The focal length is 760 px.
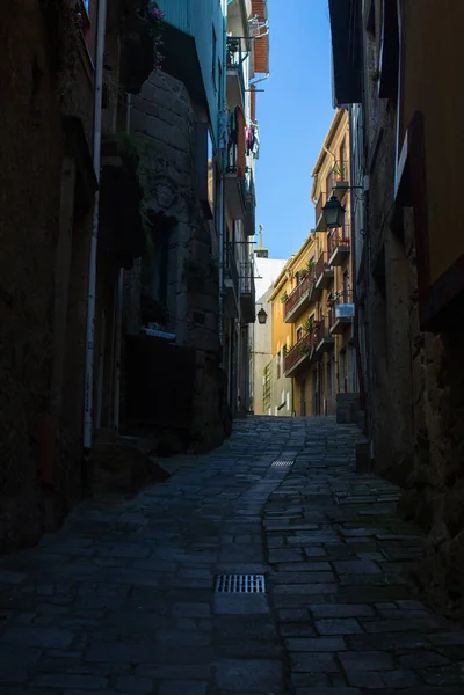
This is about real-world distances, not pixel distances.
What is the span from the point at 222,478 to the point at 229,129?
39.5 ft

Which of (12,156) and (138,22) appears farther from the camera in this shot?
(138,22)

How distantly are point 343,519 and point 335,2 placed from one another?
32.2 ft

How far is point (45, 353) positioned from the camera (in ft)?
19.3

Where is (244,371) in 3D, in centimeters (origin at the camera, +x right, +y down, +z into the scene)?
(44, 86, 2731)

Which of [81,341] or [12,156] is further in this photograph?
[81,341]

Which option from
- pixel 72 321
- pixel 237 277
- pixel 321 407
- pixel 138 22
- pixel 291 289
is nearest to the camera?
pixel 72 321

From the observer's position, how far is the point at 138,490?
795cm

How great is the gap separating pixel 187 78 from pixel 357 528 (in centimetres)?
1078

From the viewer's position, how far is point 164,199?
43.7ft

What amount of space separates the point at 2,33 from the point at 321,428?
1358 centimetres

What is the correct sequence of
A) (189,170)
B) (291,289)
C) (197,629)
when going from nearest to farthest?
(197,629), (189,170), (291,289)

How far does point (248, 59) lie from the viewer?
30.2m

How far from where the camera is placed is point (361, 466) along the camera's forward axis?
964 cm

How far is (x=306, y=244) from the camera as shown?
116ft

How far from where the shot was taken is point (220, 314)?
16.0 meters

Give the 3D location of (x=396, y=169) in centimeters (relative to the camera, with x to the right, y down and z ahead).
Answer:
(132, -143, 610)

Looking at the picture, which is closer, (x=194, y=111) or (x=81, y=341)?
(x=81, y=341)

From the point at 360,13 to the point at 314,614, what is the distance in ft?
35.3

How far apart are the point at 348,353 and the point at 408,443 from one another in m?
17.4

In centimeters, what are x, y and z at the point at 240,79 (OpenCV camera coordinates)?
(25, -773, 2186)

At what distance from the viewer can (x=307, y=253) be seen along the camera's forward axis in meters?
35.9

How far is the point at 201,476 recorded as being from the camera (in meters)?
9.60
